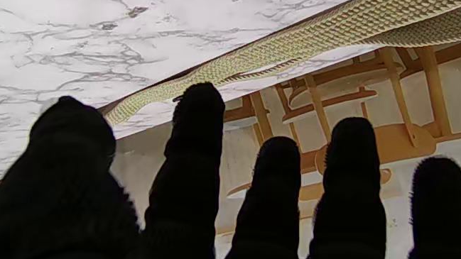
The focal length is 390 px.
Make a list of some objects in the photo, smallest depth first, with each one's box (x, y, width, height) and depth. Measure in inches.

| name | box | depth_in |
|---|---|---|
| wooden chair | [276, 48, 160, 153] | 22.9 |
| wooden chair | [223, 92, 50, 54] | 26.0 |

